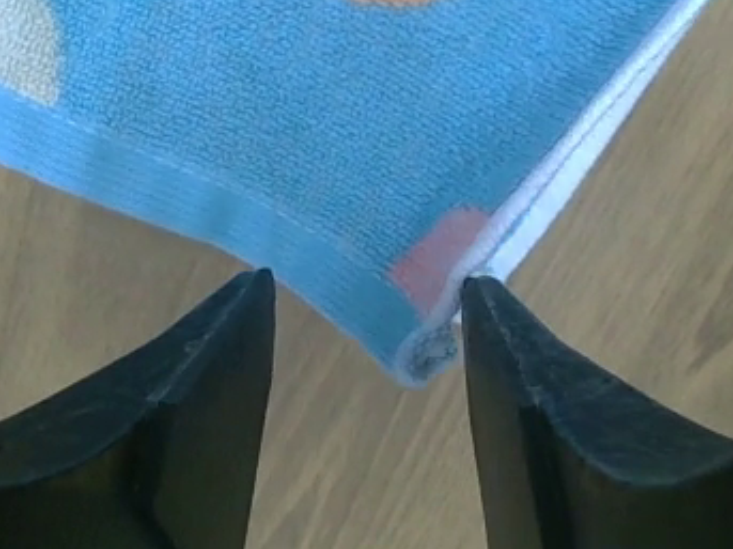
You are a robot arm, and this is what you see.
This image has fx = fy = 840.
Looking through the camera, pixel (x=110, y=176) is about nineteen centimetres away.
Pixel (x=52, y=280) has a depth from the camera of twenty centimetres.
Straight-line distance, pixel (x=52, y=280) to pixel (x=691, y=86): fifteen centimetres.
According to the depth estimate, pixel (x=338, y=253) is nineteen centimetres from the camera.
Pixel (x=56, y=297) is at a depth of twenty-one centimetres.
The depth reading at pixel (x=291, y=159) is eighteen centimetres.
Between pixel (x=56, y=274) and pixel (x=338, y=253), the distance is seven centimetres.
